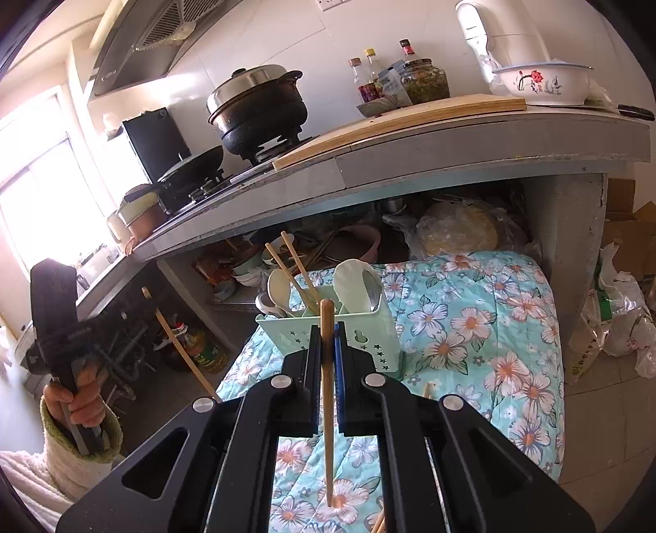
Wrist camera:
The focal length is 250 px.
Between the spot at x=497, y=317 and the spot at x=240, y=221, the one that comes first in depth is the spot at x=497, y=317.
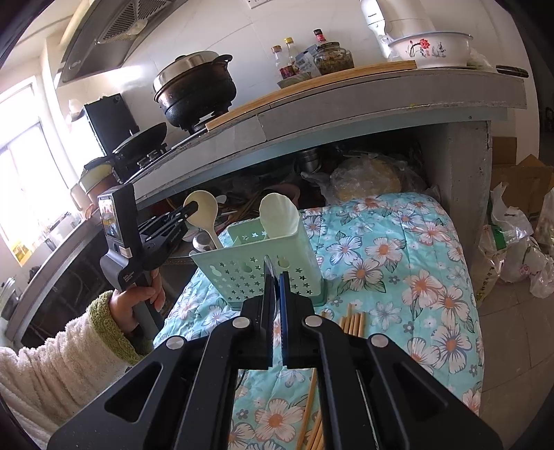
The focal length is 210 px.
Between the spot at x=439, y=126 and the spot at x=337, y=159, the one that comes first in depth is the spot at x=439, y=126.
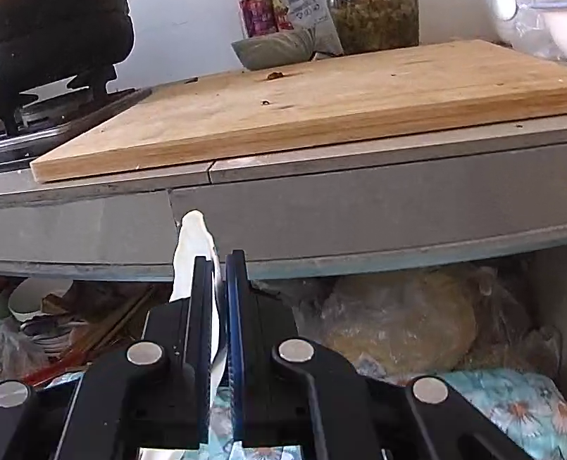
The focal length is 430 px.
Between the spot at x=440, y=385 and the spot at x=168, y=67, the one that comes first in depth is the spot at x=440, y=385.
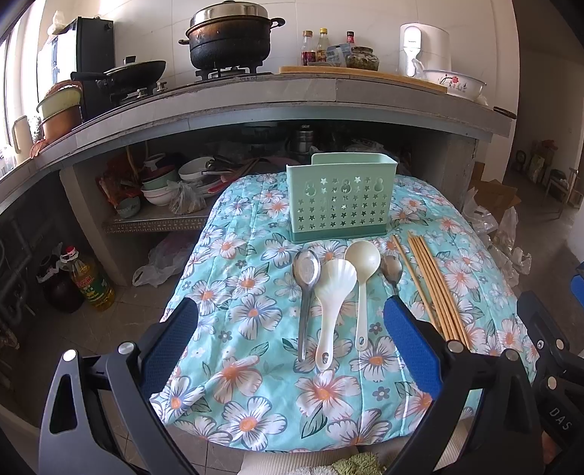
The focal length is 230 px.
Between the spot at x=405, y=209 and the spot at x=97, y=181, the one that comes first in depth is the spot at x=405, y=209.
